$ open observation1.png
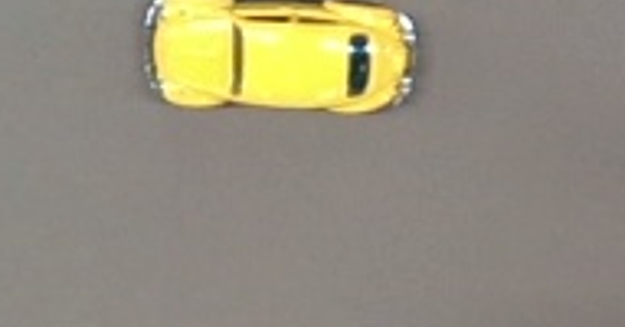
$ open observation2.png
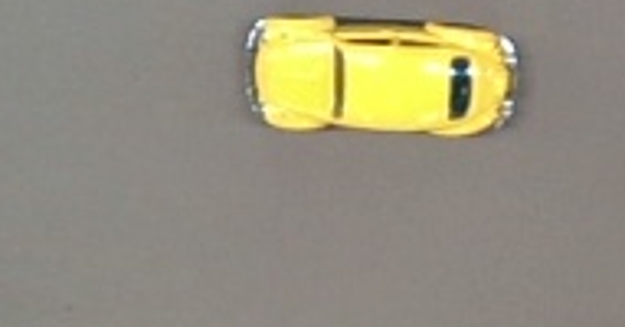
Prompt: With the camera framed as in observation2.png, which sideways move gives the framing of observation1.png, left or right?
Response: Right.

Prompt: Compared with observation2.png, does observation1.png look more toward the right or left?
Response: Right.

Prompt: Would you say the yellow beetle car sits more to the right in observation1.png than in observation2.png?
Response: No.

